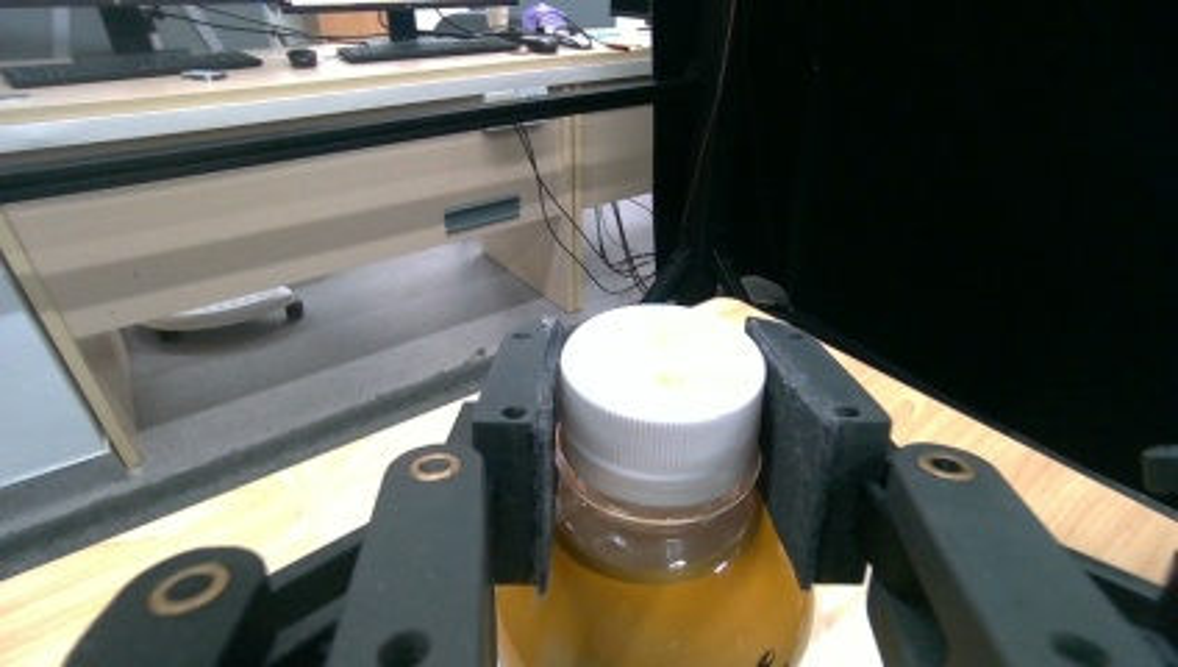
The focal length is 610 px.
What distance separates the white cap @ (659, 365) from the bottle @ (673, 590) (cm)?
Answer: ~3.1 cm
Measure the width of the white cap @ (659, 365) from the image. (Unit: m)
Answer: 0.027 m
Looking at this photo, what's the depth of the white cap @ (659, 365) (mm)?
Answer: The white cap @ (659, 365) sits about 87 mm away.
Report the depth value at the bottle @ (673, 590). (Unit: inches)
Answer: The bottle @ (673, 590) sits about 3.2 in away.
